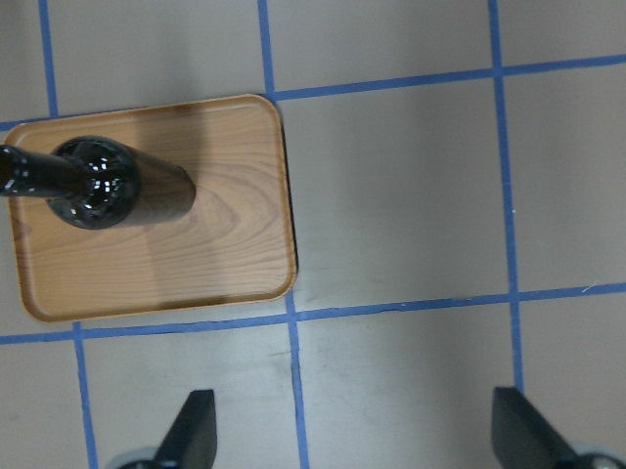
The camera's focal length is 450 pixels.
**Estimate the distance from the camera to pixel [610, 300]. Answer in a sentence.**
The camera is 19.2 in from pixel [610, 300].

**what depth is pixel [188, 72] at
Tell me briefly.**
19.4 in, roughly.

**Taking 41 in as the threshold, is pixel [541, 113] beyond it from the camera? (Y/N)**
N

